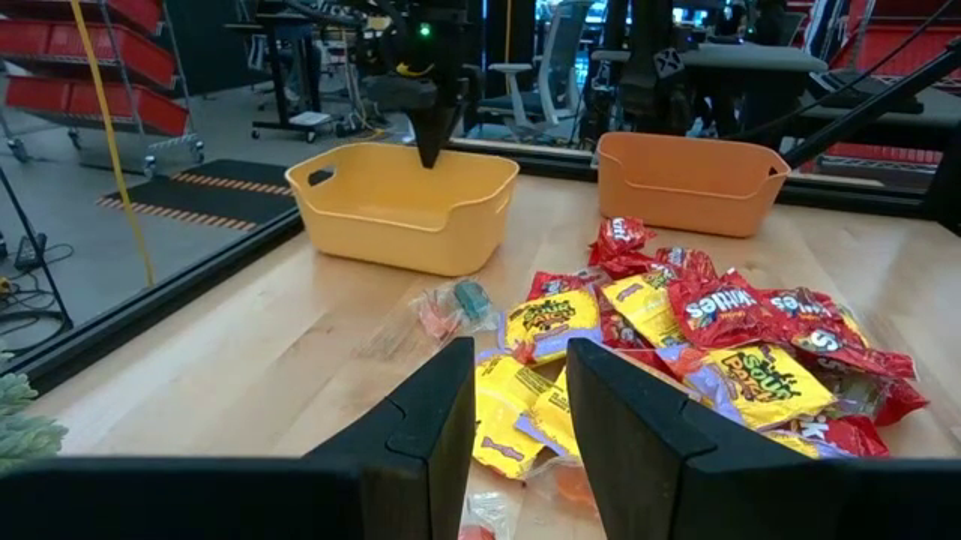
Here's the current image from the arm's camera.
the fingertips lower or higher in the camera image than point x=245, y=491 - Higher.
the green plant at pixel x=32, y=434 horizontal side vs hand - Left.
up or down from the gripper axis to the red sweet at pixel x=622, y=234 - Down.
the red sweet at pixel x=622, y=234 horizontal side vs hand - Right.
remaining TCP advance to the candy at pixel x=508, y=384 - 16.1cm.
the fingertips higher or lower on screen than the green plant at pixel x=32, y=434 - Higher.
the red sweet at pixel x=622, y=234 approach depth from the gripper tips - 36.5cm.
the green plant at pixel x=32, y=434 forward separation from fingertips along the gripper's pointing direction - 4.4cm.
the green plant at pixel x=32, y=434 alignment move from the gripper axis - Left 17.0cm, down 5.6cm.
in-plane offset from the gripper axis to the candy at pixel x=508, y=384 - Right 0.4cm, down 10.9cm.
